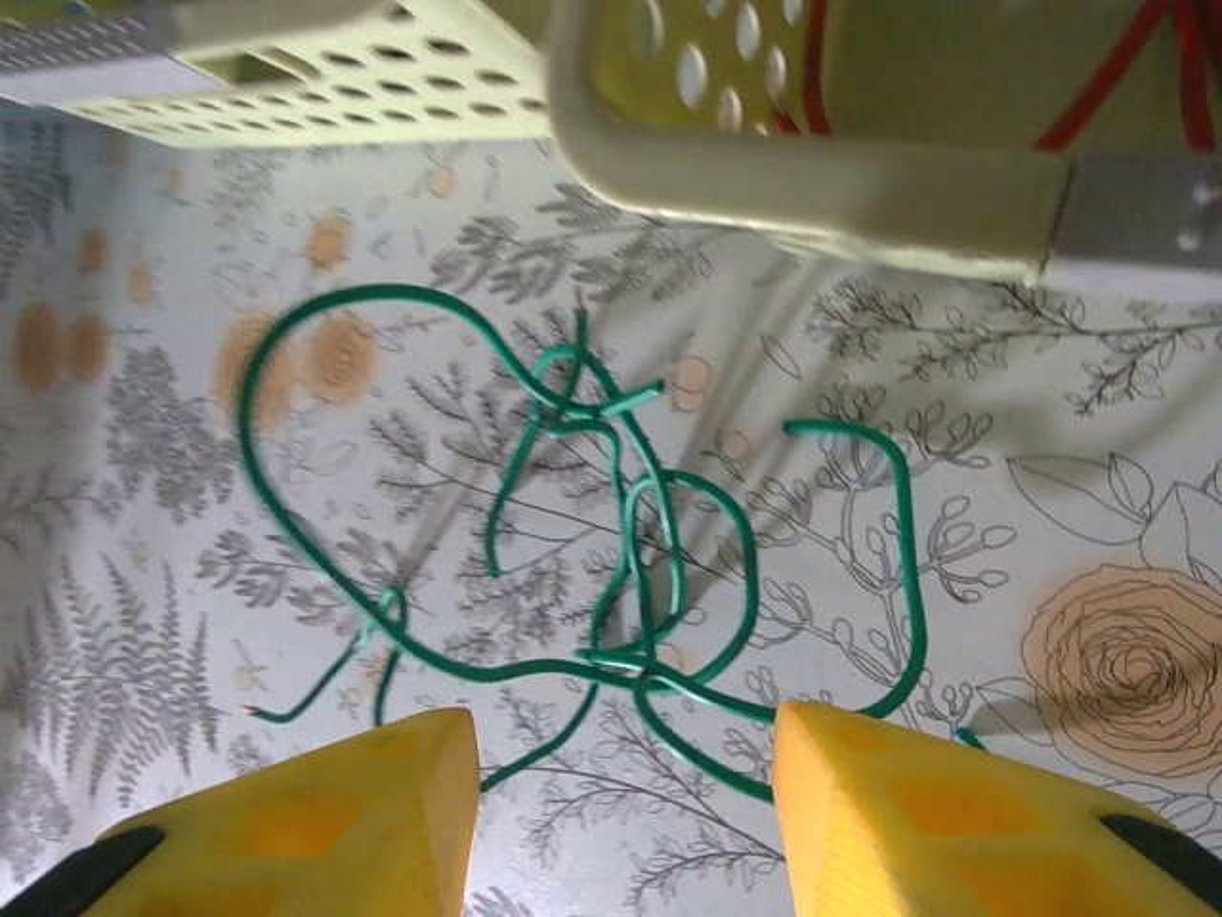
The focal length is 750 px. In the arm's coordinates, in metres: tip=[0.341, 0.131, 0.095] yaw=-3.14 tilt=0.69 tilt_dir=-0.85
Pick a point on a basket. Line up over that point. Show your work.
Basket: pixel (957, 113)
Spot straight below the gripper: (798, 635)
Offset right in the picture: about 0.037 m
Offset up in the picture: about 0.107 m
Picture right, in the arm's axes = (cos(yaw), sin(yaw)) = (cos(-3.14), sin(-3.14)) = (-1.000, -0.002)
Picture up, in the arm's axes = (-sin(yaw), cos(yaw)) = (0.002, -1.000)
Move = offset right * picture right + offset up * picture up = 0.037 * (-1.000, -0.002) + 0.107 * (0.002, -1.000) = (-0.037, -0.107) m
Goal = tip + move = (0.341, 0.131) + (-0.037, -0.107) = (0.304, 0.024) m
Distance to move = sqrt((-0.037)^2 + (-0.107)^2) = 0.113 m
Lined up before moving (within 0.02 m)? 0.113 >= 0.02, so no
